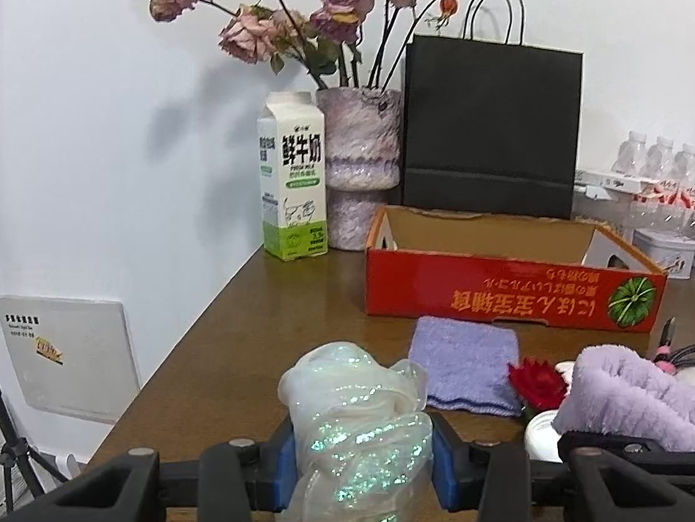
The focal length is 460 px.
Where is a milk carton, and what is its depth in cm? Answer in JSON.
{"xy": [293, 180], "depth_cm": 60.7}
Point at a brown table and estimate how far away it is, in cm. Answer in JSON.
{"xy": [219, 367], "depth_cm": 38.1}
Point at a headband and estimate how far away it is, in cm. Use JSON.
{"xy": [640, 398], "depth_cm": 16.7}
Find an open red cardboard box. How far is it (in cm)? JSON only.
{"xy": [510, 280], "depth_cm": 44.6}
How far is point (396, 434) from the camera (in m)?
0.124
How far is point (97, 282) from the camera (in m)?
0.874
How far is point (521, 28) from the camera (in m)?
0.640
